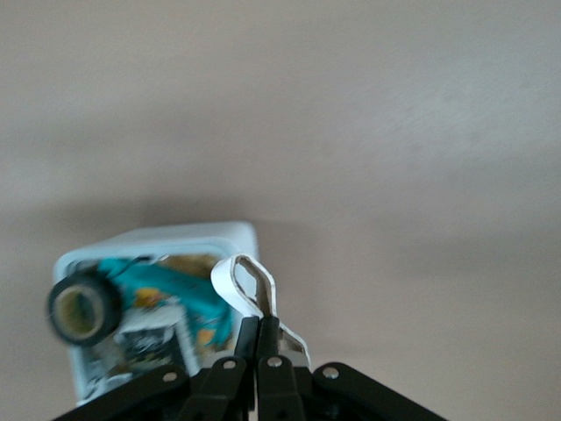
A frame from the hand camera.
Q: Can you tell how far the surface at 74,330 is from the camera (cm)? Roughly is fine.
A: I'd say 26 cm.
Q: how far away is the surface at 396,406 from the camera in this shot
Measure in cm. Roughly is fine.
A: That's 9 cm.
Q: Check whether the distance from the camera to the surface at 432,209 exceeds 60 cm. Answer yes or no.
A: No.
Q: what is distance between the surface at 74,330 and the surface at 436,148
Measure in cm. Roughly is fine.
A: They're about 36 cm apart.
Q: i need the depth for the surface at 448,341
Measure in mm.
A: Looks like 375 mm.
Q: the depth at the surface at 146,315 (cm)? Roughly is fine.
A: It's roughly 27 cm from the lens.
